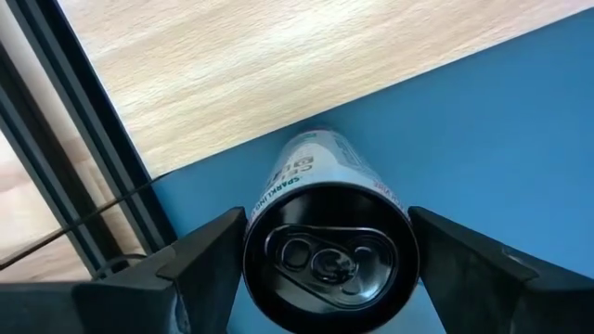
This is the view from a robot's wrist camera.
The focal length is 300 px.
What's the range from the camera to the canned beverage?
Close to 4 inches.
